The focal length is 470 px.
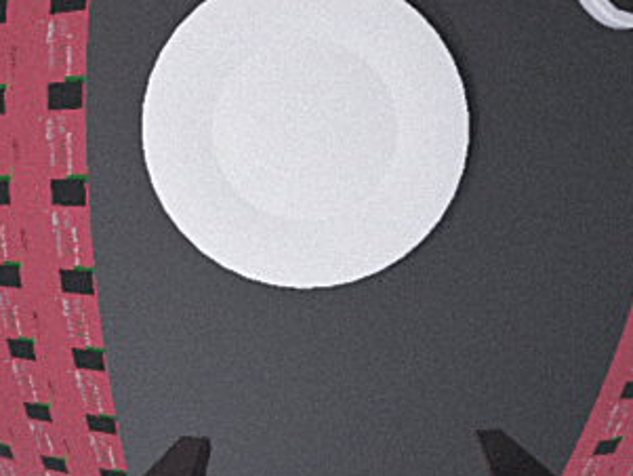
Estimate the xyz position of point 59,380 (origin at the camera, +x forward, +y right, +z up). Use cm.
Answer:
(152.4, -97.6, -52.2)

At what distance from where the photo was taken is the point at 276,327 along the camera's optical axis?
404 mm

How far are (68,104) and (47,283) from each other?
24.02 inches

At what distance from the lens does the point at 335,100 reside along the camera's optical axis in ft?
1.127

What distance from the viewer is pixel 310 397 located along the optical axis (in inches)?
16.74

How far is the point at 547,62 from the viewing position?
0.334m

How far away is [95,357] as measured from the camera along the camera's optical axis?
58.62 inches

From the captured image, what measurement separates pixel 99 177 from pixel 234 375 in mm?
218

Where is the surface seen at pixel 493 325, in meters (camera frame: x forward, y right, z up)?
(0.402, 0.163, -0.077)

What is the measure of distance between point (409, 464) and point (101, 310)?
0.353m

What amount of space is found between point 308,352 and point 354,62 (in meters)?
0.250

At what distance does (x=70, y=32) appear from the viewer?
117.3 centimetres

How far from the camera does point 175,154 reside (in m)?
0.348

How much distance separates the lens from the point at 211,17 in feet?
1.036
